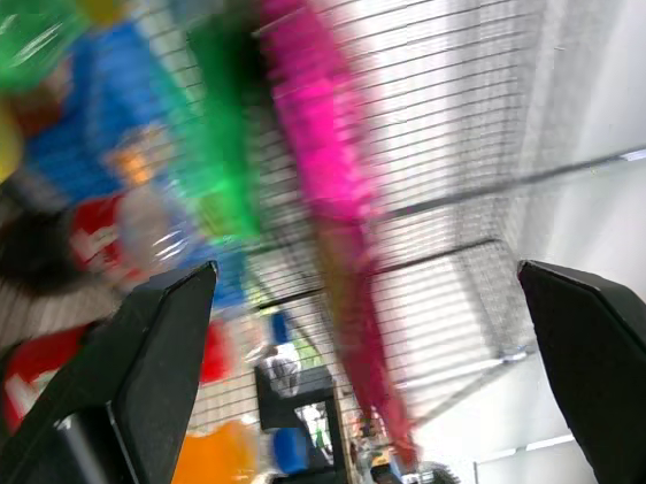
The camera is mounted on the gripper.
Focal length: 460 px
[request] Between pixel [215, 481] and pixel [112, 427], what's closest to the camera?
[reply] pixel [112, 427]
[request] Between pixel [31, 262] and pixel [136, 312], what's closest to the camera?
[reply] pixel [136, 312]
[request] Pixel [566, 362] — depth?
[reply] 8.6 cm
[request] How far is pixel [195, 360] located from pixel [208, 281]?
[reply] 1.8 cm
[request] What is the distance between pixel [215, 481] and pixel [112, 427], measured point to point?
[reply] 26.1 cm
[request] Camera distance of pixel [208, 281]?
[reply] 9.9 cm
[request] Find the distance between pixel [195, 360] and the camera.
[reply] 8.9 cm
